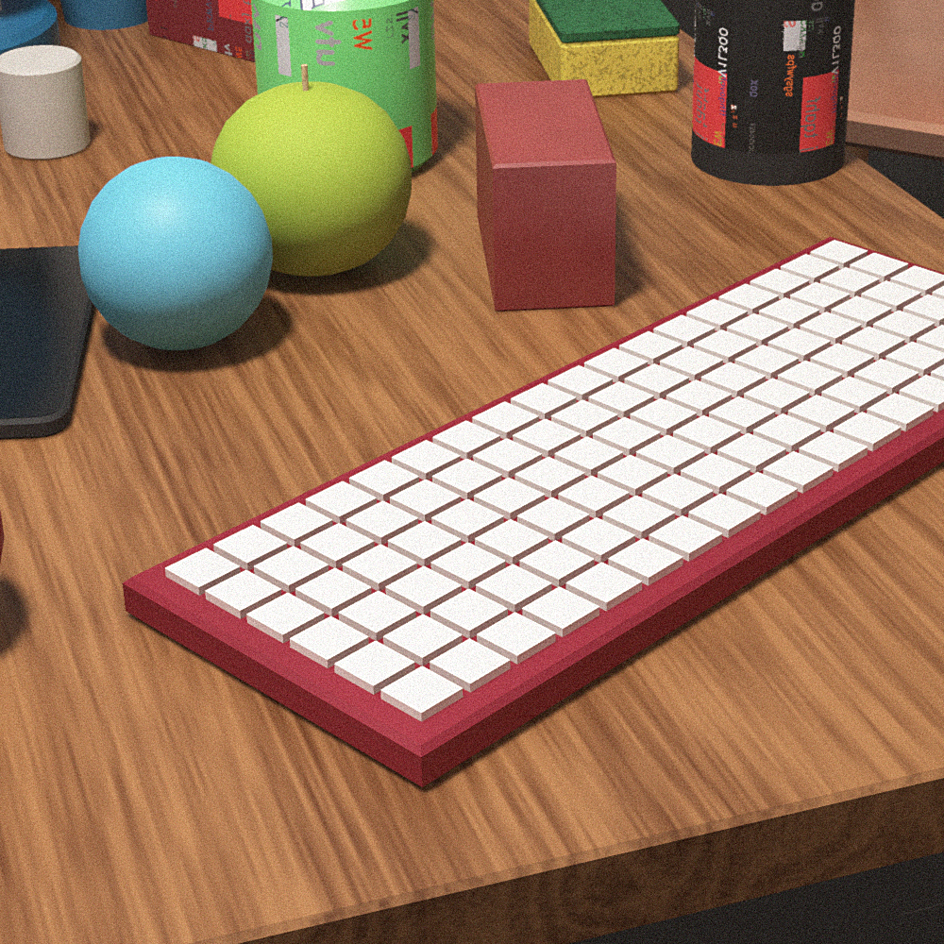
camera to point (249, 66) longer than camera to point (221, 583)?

yes

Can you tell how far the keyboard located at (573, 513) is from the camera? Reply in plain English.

The keyboard located at (573, 513) is at a depth of 69.2 centimeters.

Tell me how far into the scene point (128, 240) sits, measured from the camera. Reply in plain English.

From the look of it, point (128, 240) is 79.6 centimeters from the camera.

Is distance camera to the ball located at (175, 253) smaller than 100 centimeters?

yes

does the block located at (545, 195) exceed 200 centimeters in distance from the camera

no

